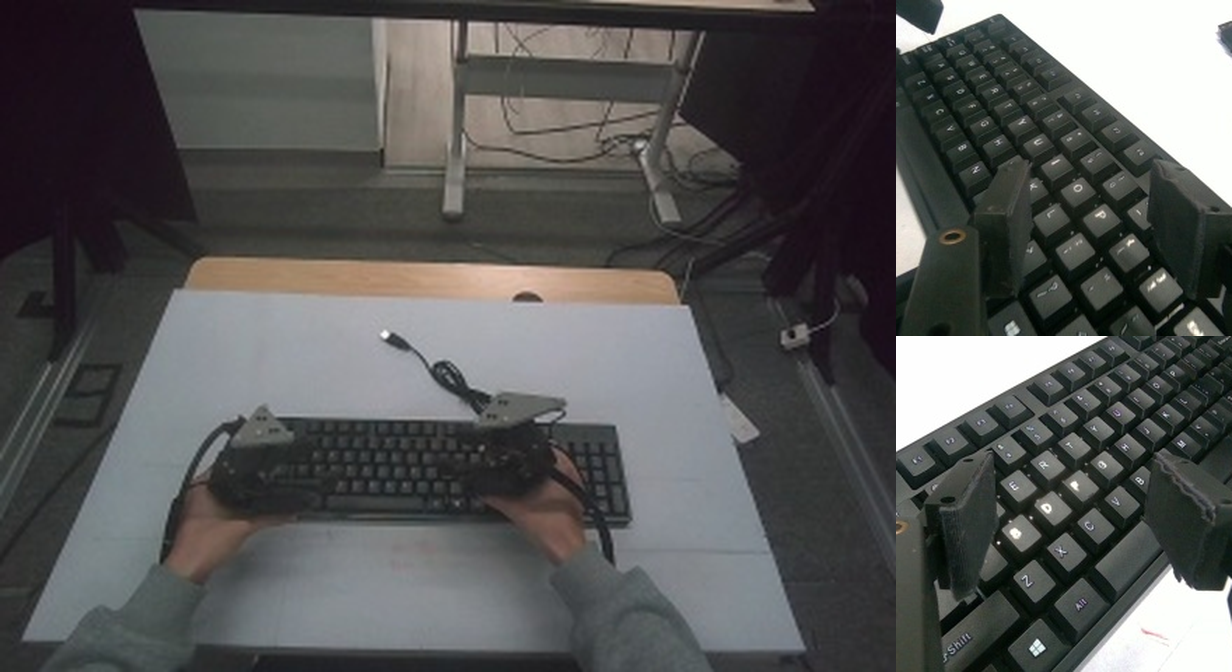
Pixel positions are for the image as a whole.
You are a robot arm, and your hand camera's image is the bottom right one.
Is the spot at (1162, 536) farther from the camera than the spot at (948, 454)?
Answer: No
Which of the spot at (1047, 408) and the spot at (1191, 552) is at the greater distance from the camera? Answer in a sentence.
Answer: The spot at (1047, 408) is further away.
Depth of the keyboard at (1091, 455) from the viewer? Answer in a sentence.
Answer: It's roughly 16.0 centimetres from the lens.
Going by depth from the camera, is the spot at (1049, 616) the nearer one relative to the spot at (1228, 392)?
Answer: Yes
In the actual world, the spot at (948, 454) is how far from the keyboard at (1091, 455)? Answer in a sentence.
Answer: My estimate is 7.2 centimetres.
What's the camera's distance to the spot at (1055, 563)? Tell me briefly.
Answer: Approximately 13.0 centimetres.
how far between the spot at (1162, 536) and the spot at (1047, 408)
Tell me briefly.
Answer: Somewhere around 10.5 centimetres.
